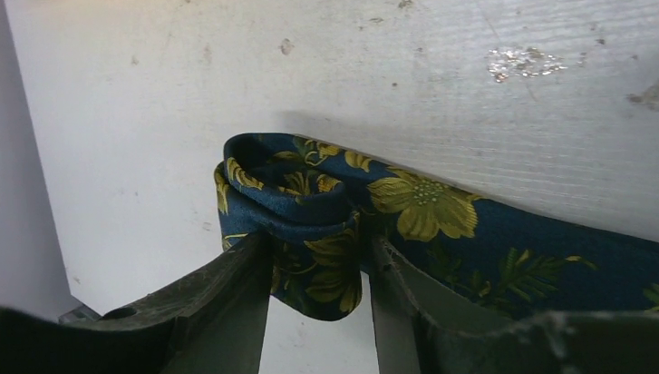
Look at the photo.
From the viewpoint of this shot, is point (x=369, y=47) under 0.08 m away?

no

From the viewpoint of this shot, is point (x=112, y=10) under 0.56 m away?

yes

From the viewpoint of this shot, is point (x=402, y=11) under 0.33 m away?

yes

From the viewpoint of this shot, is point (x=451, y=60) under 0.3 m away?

yes

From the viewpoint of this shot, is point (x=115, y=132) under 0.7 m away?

yes

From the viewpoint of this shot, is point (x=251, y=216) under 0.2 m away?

yes

